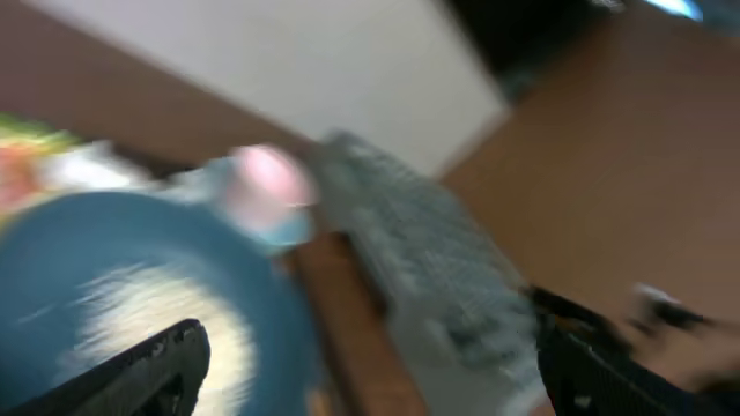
the large dark blue bowl at column 90, row 232 side relative to gripper (left/right): left
jaw tip to the rice at column 140, row 299 distance (mm): 235
